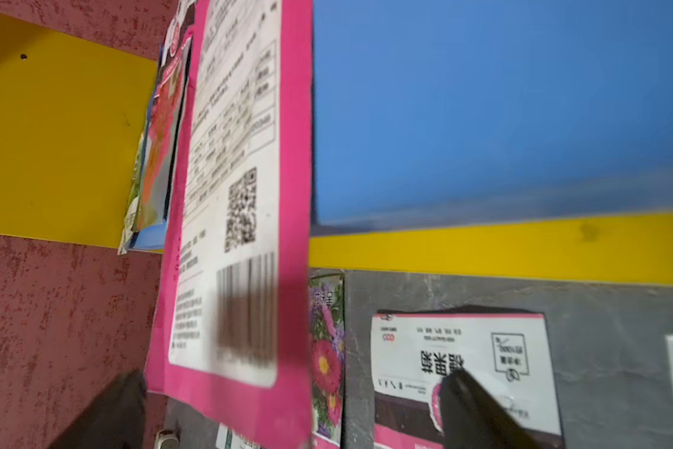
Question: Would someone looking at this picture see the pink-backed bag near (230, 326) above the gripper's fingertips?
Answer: Yes.

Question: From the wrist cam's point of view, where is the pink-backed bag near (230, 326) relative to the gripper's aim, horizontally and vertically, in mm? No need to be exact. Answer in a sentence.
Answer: Depth aside, aligning with the pink-backed bag needs a move of 13 millimetres to the left and 16 millimetres up.

